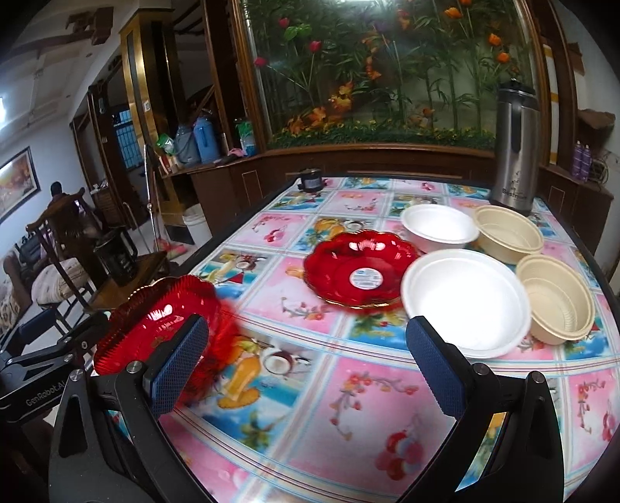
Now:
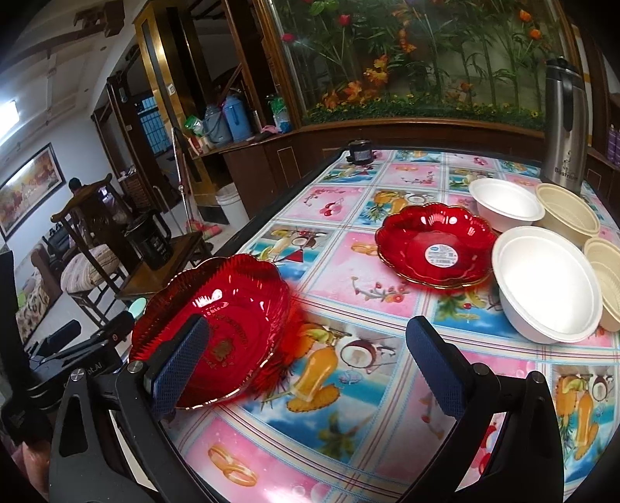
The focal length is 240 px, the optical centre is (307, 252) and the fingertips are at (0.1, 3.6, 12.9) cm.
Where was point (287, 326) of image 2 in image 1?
[223, 338]
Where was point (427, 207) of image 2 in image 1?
[359, 234]
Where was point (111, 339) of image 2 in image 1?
[79, 346]
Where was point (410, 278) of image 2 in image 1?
[329, 299]
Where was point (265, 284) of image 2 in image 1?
[206, 302]
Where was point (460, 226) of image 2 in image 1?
[388, 251]
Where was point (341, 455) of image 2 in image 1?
[258, 447]
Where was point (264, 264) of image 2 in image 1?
[207, 284]
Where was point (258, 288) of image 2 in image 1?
[201, 305]
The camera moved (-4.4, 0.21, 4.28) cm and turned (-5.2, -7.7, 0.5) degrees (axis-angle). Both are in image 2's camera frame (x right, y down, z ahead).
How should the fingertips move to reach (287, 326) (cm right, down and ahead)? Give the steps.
Match in image 1: (223, 338)
Lens distortion: too large to triangulate
Depth by eye ≈ 24.6 cm
Right of the camera ≈ -2.1 cm
Down from the camera ≈ 7.9 cm
Offset = (right, down, depth) − fingertips = (-2.1, 7.9, 24.6) − (0.1, 3.6, 12.9) = (-2.2, 4.3, 11.7) cm
Would the fingertips close on that exact spot? no
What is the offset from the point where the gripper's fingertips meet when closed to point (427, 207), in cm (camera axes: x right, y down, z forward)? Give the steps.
Match in image 1: (359, 234)
Lens distortion: too large to triangulate
Depth by eye ≈ 30.5 cm
Right of the camera ≈ 17.2 cm
Down from the camera ≈ -6.4 cm
Offset = (right, down, depth) − fingertips = (17.2, -6.4, 30.5) − (0.1, 3.6, 12.9) = (17.1, -10.0, 17.6) cm
Would the fingertips close on that exact spot? no
